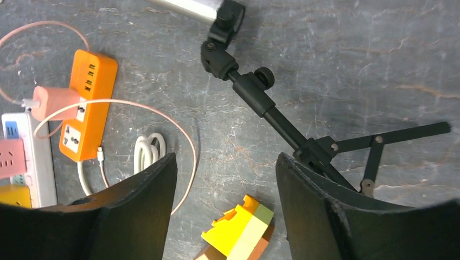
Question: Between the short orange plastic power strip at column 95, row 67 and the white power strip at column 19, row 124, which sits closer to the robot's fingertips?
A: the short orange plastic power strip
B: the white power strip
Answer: A: the short orange plastic power strip

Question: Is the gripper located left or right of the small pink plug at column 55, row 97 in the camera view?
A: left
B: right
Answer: B: right

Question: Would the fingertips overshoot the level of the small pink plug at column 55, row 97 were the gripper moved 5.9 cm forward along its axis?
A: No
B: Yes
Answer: A: No

